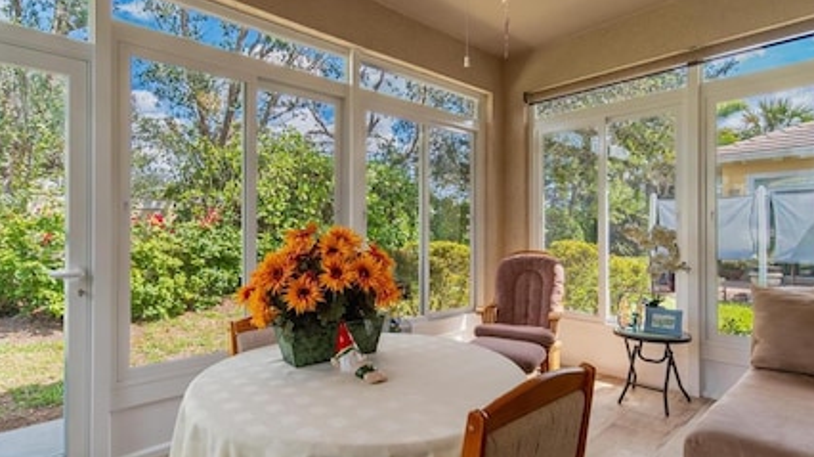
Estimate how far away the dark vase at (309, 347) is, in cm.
146.8
